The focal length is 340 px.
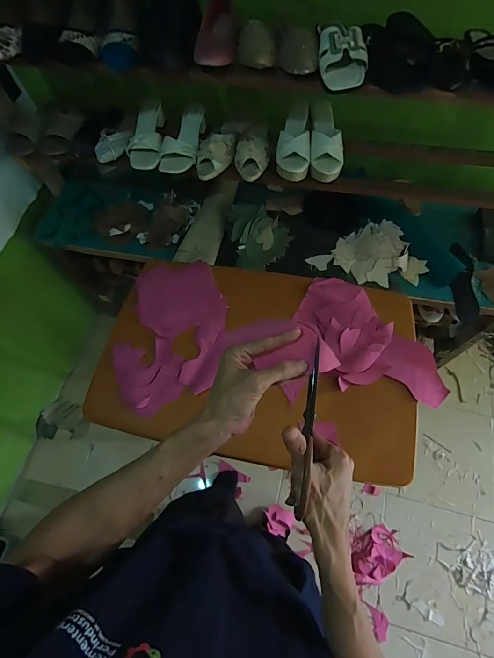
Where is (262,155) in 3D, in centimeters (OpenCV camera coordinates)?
(4.0, -43.8, 85.4)

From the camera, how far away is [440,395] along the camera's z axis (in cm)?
76.0

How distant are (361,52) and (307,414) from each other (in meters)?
0.675

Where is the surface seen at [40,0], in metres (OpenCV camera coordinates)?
(-0.409, -0.654, 0.672)

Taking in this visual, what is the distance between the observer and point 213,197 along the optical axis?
1041 millimetres

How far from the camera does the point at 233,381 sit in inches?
15.15

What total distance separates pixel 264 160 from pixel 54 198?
78.4 cm

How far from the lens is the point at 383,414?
0.715 metres

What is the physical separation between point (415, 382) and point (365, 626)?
1.790 ft

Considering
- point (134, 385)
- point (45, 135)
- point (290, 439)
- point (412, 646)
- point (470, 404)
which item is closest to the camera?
point (290, 439)

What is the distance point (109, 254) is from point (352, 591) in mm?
1019

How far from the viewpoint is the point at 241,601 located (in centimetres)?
33.7

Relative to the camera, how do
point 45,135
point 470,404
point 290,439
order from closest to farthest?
point 290,439
point 45,135
point 470,404

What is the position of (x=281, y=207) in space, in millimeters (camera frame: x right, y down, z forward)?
(115, -406, 1132)

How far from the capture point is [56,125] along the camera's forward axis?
92.9cm

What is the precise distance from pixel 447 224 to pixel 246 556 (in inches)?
43.75

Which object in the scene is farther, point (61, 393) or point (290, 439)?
point (61, 393)

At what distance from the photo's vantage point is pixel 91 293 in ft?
4.857

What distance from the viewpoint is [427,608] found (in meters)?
1.150

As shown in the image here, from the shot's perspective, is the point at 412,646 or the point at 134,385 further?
the point at 412,646

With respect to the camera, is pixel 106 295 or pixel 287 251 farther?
pixel 106 295

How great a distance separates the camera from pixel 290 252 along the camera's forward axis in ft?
3.433

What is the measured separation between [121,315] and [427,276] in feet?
2.885
